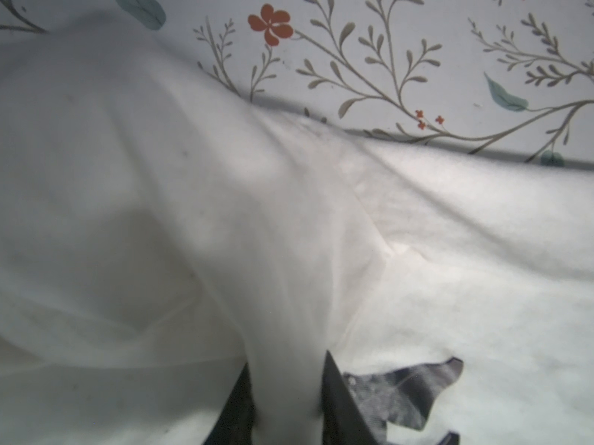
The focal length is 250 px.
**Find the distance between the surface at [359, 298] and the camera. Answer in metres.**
Approximately 0.109m.

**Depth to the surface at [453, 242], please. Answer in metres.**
Somewhere near 0.113m.

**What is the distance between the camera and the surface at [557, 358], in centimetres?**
It's about 12.1cm away.

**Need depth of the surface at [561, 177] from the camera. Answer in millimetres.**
Somewhere near 123mm.

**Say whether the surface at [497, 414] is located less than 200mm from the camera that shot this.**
yes

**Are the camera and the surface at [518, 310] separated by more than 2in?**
yes

